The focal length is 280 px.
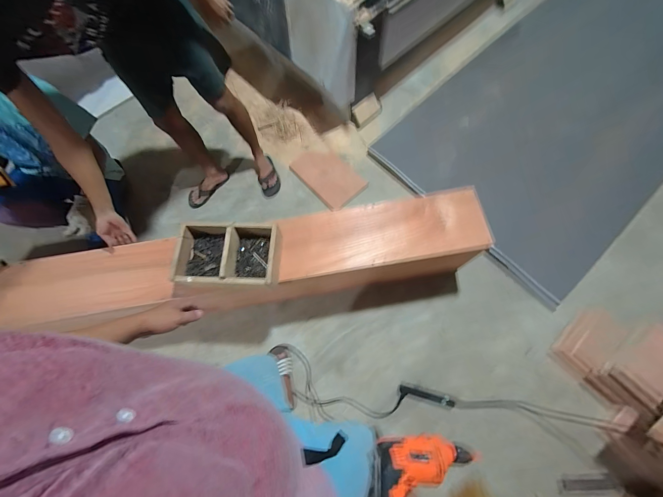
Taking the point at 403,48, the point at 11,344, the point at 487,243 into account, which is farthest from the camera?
the point at 403,48

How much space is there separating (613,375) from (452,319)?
66.8cm

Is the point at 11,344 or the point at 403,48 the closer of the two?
the point at 11,344

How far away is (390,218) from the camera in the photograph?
1130 mm

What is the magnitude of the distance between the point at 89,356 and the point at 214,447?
0.126 metres

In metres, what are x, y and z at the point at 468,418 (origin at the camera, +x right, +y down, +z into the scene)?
(0.595, 0.740, 1.229)

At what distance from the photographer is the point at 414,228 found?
111.8 cm

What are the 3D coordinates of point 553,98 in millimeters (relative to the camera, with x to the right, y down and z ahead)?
(1333, -901, 1704)

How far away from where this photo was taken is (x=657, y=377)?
113.4 cm

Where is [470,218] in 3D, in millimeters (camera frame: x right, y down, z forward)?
(538, -117, 1099)

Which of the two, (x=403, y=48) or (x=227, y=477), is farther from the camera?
(x=403, y=48)

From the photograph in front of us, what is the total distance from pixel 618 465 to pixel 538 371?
0.389m

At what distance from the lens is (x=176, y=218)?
5.293 ft

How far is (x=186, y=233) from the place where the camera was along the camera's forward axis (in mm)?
1020

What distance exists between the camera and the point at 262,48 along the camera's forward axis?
1.708 meters

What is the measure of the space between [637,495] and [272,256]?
1.668 metres

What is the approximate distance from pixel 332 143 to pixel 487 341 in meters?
1.344

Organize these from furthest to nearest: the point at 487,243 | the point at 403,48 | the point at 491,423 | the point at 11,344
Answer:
the point at 403,48 → the point at 491,423 → the point at 487,243 → the point at 11,344

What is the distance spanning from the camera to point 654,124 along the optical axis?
1592mm

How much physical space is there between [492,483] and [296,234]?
1294 millimetres

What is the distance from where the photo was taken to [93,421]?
181mm

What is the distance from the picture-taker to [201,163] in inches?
64.01

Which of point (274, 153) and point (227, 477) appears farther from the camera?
point (274, 153)
